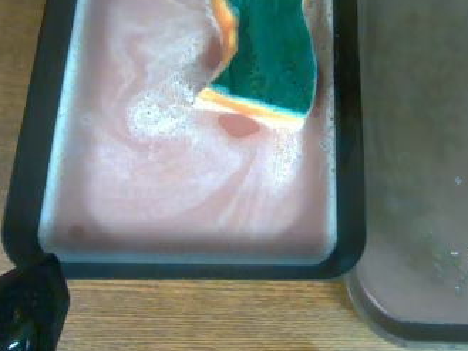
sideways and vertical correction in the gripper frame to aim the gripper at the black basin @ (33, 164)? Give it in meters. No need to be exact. Go 0.14 m left and 0.06 m down.
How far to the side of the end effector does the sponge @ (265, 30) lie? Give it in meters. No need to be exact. For the sponge @ (265, 30): 0.02 m left.
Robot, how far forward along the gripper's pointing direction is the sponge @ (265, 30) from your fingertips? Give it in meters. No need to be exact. 0.21 m ahead.
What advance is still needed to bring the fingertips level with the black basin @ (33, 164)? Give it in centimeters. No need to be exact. 14 cm more.
